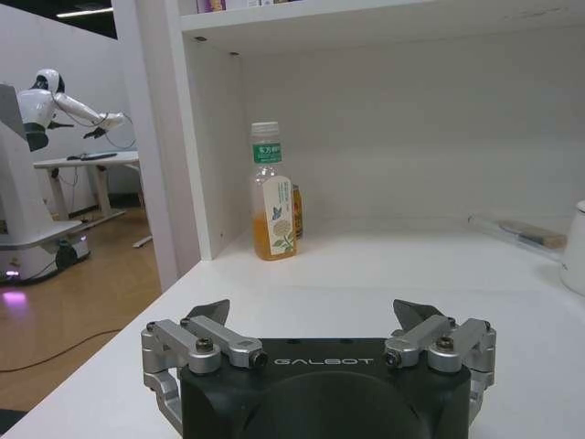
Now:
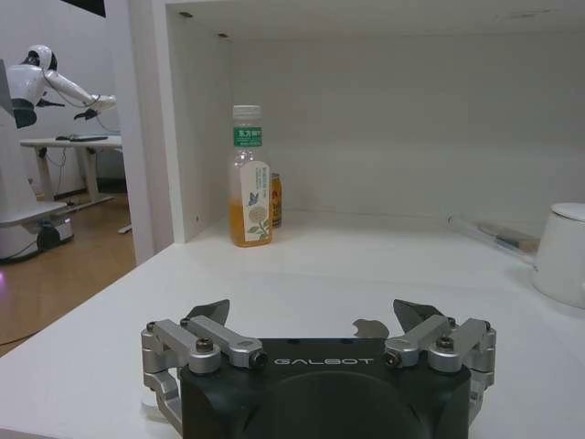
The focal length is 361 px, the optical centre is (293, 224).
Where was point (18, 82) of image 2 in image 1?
[29, 107]
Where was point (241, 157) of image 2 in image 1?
[263, 173]
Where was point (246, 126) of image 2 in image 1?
[266, 143]
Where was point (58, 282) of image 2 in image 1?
[79, 299]
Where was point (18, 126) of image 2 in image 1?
[31, 149]
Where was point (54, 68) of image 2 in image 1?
[62, 90]
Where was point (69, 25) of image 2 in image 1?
[73, 46]
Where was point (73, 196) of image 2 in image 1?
[87, 213]
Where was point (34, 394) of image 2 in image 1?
[95, 421]
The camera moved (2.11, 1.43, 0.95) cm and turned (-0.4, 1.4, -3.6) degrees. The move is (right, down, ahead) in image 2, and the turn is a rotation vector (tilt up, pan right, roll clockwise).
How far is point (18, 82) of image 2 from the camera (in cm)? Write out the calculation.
In image 1: (29, 107)
Lens distortion: small
With the camera's turn undone = (29, 107) rotated by (0.4, -1.4, 3.6) degrees = (23, 85)
Parallax in x = 23 - 18 = 5 px, too small to triangulate
Depth ≈ 243.2 cm
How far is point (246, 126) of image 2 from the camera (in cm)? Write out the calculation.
In image 1: (266, 143)
Lens distortion: small
With the camera's turn undone = (266, 143) rotated by (0.4, -1.4, 3.6) degrees = (262, 138)
Parallax in x = 262 - 246 = 16 px
Pixels from centre = 262 - 293 = -31 px
Depth = (focal length * move right - pixels from centre * move ahead) / parallax = (361 * 2.11 - (-31) * 0.95) / 16 = (761.71 - (-29.45)) / 16 = 791.16 / 16 = 49.4 cm
